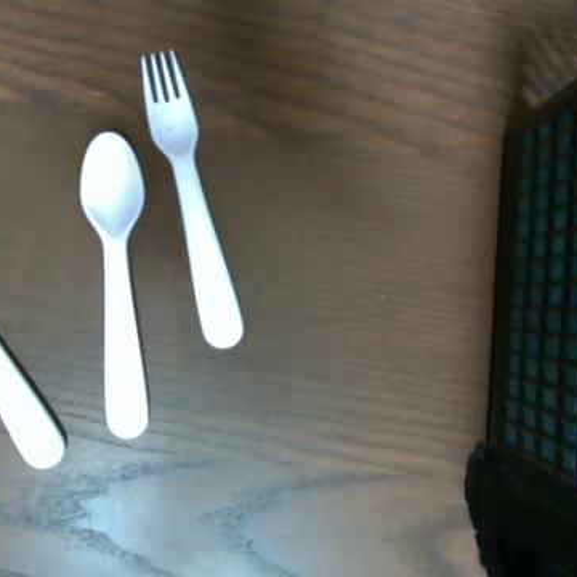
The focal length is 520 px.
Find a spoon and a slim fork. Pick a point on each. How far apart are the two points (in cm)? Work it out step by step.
Spoon: pixel (109, 177), depth ~ 27.4 cm
Slim fork: pixel (167, 96), depth ~ 28.2 cm
Difference in the image plane ~ 5.4 cm
Depth difference = 28.2 - 27.4 = 0.8 cm
Total distance = sqrt(difference in the image plane**2 + depth difference**2) = sqrt(5.4**2 + 0.8**2) = 5.5 cm
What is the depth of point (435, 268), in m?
0.30
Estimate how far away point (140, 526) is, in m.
0.28
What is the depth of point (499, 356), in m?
0.29
